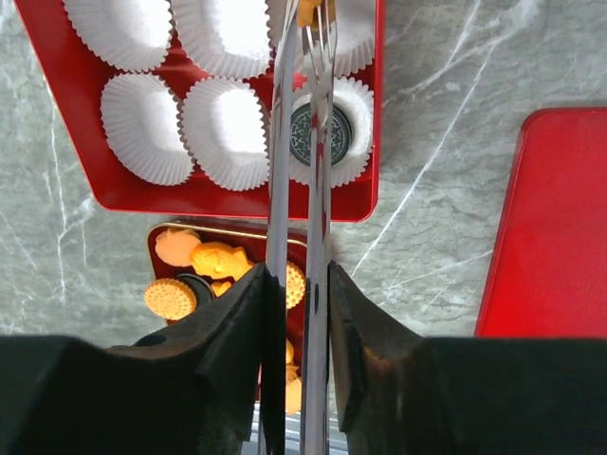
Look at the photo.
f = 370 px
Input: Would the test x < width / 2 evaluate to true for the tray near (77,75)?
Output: yes
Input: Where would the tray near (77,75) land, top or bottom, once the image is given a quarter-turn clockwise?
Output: top
